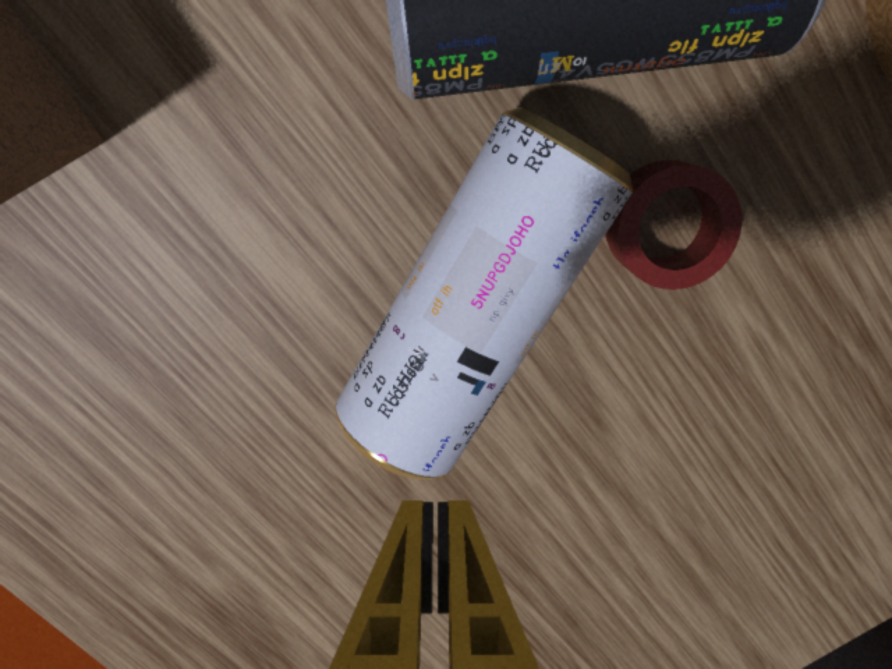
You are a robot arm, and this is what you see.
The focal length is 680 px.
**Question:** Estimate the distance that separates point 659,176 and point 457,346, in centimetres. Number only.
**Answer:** 9.9

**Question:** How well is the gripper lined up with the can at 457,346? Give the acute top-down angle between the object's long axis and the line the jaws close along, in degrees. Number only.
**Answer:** 60

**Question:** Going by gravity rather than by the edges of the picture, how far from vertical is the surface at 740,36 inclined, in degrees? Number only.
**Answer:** 42

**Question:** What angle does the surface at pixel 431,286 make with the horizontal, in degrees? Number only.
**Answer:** 51

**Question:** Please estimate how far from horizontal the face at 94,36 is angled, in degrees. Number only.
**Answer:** 0

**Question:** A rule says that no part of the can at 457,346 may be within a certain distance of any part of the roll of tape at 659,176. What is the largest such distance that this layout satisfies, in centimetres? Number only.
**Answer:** 0.6

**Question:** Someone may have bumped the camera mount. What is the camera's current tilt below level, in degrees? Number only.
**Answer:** 70

